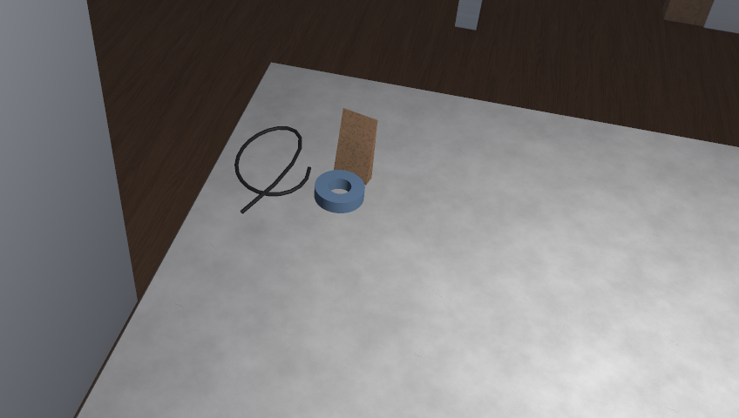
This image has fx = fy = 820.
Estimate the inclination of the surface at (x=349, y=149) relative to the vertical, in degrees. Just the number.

10

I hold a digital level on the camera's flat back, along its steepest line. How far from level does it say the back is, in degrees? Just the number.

47

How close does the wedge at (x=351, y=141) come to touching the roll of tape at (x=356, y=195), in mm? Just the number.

6

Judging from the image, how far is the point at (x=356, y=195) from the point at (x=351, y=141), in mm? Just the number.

79

